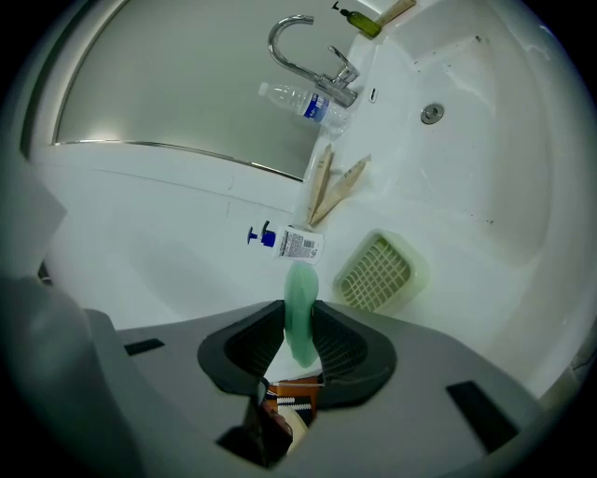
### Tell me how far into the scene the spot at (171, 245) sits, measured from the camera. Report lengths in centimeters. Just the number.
36.1

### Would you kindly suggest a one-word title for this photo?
Washroom

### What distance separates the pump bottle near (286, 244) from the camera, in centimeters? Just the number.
28.6

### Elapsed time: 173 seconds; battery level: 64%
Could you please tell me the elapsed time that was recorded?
The elapsed time recorded was 173 seconds.

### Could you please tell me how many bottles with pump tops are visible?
There are two bottles with pump tops.

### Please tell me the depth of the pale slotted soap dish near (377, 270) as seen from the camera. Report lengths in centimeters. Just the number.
15.7

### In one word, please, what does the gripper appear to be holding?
Soap

